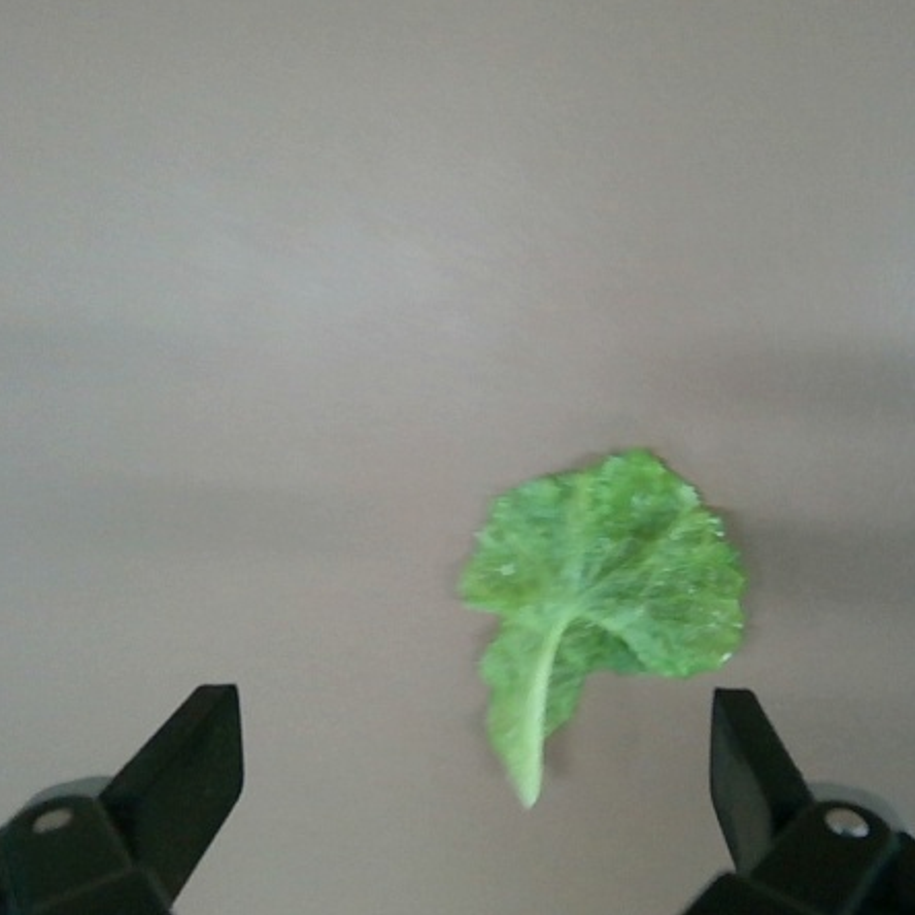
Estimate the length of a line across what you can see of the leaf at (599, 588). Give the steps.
Actual size ~ 14.1 cm
Endpoints: (481, 677), (709, 507)
Apparent size = sqrt((709 - 481)**2 + (677 - 507)**2) = 284 px
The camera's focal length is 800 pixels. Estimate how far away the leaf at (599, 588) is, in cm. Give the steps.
Depth = focal length * actual size / apparent size = 800 * 14.1 / 284 = 39.7 cm
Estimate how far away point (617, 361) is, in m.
0.37
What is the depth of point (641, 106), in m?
0.35
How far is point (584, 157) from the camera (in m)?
0.36
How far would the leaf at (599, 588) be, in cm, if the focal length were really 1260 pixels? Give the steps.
Depth = focal length * actual size / apparent size = 1260 * 14.1 / 284 = 62.6 cm
